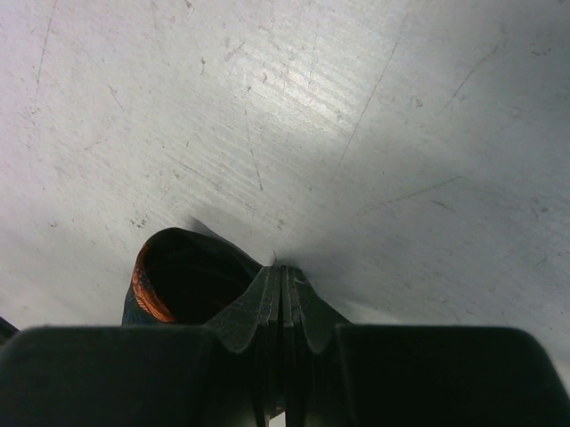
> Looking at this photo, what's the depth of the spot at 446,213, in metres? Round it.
Looks like 0.11 metres.
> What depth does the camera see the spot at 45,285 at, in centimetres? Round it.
Maybe 27 centimetres.
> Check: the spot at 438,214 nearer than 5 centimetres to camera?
nope
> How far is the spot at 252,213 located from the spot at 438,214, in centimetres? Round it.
I get 7 centimetres.
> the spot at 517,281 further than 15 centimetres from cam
nope
